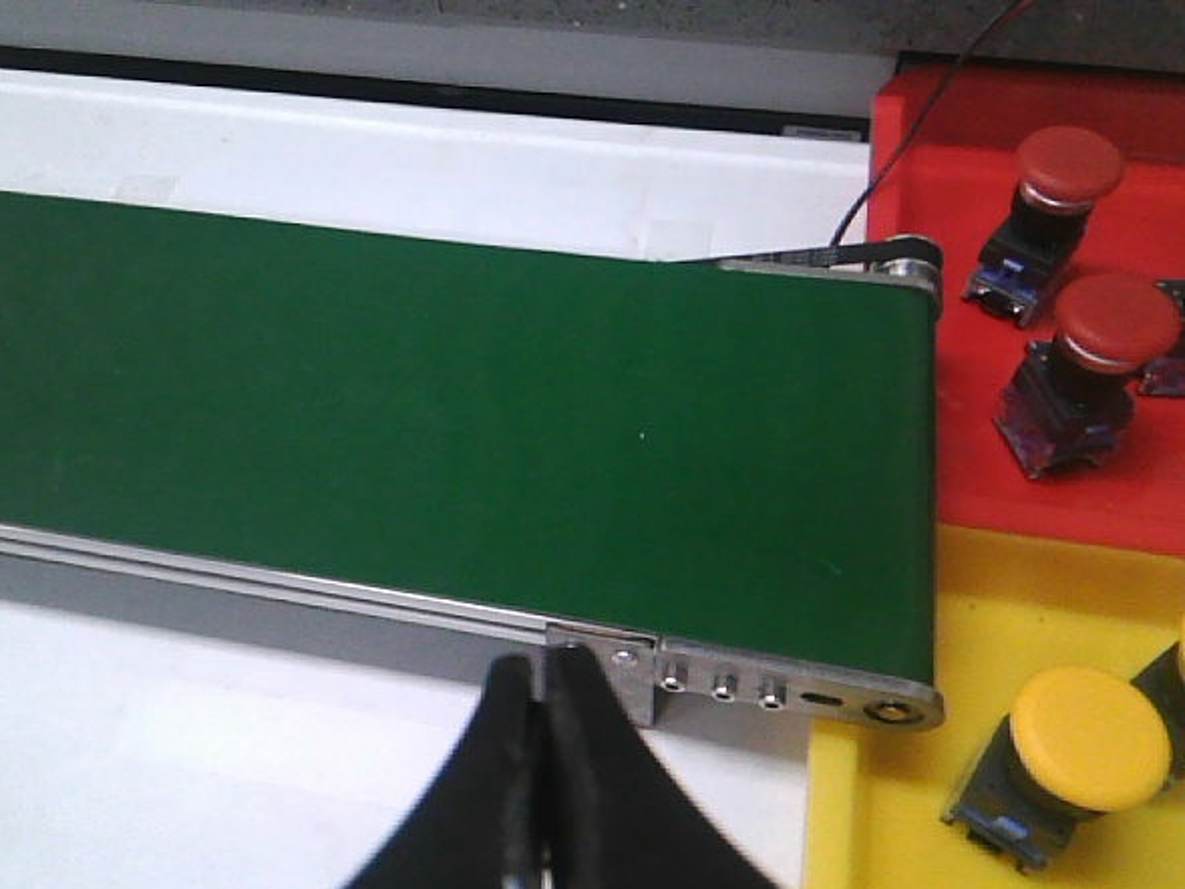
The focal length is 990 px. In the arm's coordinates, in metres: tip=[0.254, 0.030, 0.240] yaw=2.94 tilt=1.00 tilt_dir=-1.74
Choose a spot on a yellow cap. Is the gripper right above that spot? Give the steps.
Yellow cap: pixel (1089, 735)
Going straight down, the gripper lands: below the picture
Offset right in the picture: about 0.128 m
Offset up in the picture: about 0.052 m
Picture right, in the arm's axes = (cos(yaw), sin(yaw)) = (cos(2.94), sin(2.94)) = (-0.980, 0.200)
Picture up, in the arm's axes = (-sin(yaw), cos(yaw)) = (-0.200, -0.980)
Move = offset right * picture right + offset up * picture up = 0.128 * (-0.980, 0.200) + 0.052 * (-0.200, -0.980) = (-0.136, -0.025) m
Target = tip + move = (0.254, 0.030) + (-0.136, -0.025) = (0.118, 0.005) m
Length of the move = sqrt((-0.136)^2 + (-0.025)^2) = 0.138 m
Lined up (within 0.02 m)? 0.138 >= 0.02, so no
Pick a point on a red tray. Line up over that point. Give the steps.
Red tray: pixel (950, 190)
Going straight down, the gripper lands: below the picture
Offset right in the picture: about 0.183 m
Offset up in the picture: about 0.345 m
Picture right, in the arm's axes = (cos(yaw), sin(yaw)) = (cos(2.94), sin(2.94)) = (-0.980, 0.200)
Picture up, in the arm's axes = (-sin(yaw), cos(yaw)) = (-0.200, -0.980)
Move = offset right * picture right + offset up * picture up = 0.183 * (-0.980, 0.200) + 0.345 * (-0.200, -0.980) = (-0.248, -0.301) m
Target = tip + move = (0.254, 0.030) + (-0.248, -0.301) = (0.006, -0.271) m
Length of the move = sqrt((-0.248)^2 + (-0.301)^2) = 0.390 m
Lined up already (within 0.02 m)? 0.390 >= 0.02, so no
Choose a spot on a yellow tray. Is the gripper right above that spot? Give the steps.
Yellow tray: pixel (1031, 604)
Going straight down, the gripper lands: below the picture
Offset right in the picture: about 0.157 m
Offset up in the picture: about 0.126 m
Picture right, in the arm's axes = (cos(yaw), sin(yaw)) = (cos(2.94), sin(2.94)) = (-0.980, 0.200)
Picture up, in the arm's axes = (-sin(yaw), cos(yaw)) = (-0.200, -0.980)
Move = offset right * picture right + offset up * picture up = 0.157 * (-0.980, 0.200) + 0.126 * (-0.200, -0.980) = (-0.179, -0.092) m
Target = tip + move = (0.254, 0.030) + (-0.179, -0.092) = (0.075, -0.062) m
Length of the move = sqrt((-0.179)^2 + (-0.092)^2) = 0.201 m
Lined up (within 0.02 m)? 0.201 >= 0.02, so no
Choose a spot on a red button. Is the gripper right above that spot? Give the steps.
Red button: pixel (1071, 165)
Going straight down, the gripper lands: below the picture
Offset right in the picture: about 0.188 m
Offset up in the picture: about 0.264 m
Picture right, in the arm's axes = (cos(yaw), sin(yaw)) = (cos(2.94), sin(2.94)) = (-0.980, 0.200)
Picture up, in the arm's axes = (-sin(yaw), cos(yaw)) = (-0.200, -0.980)
Move = offset right * picture right + offset up * picture up = 0.188 * (-0.980, 0.200) + 0.264 * (-0.200, -0.980) = (-0.237, -0.221) m
Target = tip + move = (0.254, 0.030) + (-0.237, -0.221) = (0.017, -0.191) m
Length of the move = sqrt((-0.237)^2 + (-0.221)^2) = 0.324 m
Lined up (within 0.02 m)? 0.324 >= 0.02, so no
